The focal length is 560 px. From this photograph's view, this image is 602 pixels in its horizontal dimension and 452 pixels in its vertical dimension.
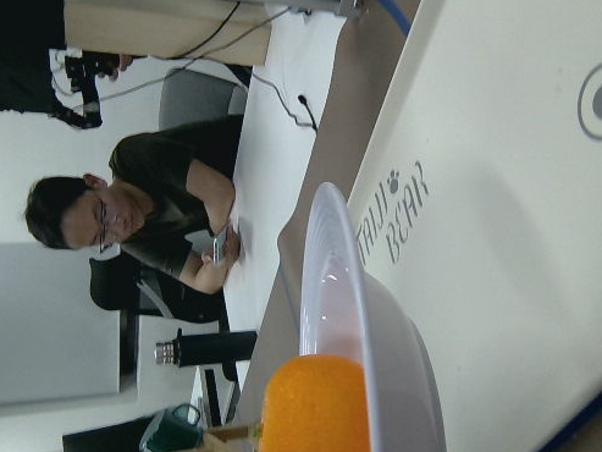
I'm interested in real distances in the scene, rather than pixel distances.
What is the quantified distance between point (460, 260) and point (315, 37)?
26.12 inches

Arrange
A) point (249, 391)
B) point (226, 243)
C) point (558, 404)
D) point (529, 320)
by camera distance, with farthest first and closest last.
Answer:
point (226, 243)
point (249, 391)
point (529, 320)
point (558, 404)

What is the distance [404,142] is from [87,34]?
890mm

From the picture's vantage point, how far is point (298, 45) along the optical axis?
1.018m

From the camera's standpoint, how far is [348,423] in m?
0.198

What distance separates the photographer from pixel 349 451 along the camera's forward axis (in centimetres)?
19.4

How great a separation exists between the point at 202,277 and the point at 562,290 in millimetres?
1456

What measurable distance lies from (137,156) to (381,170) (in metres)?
1.229

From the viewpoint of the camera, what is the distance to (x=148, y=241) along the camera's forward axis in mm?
1691

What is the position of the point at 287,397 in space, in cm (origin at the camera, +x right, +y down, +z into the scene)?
(-0.5, 6.4, 20.9)

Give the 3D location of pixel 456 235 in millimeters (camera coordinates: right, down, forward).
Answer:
(104, 6, 372)

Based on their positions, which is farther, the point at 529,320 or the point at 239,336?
the point at 239,336

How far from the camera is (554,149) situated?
286mm

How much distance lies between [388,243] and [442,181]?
0.307ft

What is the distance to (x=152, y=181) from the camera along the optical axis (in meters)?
1.596

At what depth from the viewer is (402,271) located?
1.447 feet

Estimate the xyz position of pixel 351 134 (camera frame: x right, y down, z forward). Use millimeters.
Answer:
(48, -87, 537)

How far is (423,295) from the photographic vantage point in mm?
411

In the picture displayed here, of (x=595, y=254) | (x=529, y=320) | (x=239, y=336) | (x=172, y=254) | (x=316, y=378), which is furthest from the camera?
(x=172, y=254)

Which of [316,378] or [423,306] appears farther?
[423,306]

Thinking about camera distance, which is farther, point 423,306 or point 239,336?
point 239,336

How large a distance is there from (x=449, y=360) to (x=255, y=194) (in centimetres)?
100.2

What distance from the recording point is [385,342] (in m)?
0.172
